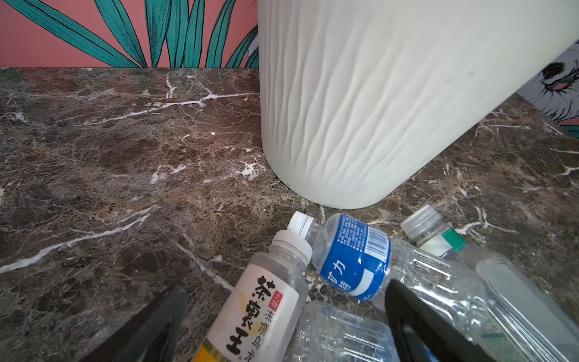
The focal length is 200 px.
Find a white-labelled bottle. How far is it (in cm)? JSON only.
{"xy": [263, 307], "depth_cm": 14.4}
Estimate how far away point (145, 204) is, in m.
0.234
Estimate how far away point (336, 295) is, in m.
0.208
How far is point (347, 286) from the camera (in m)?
0.174
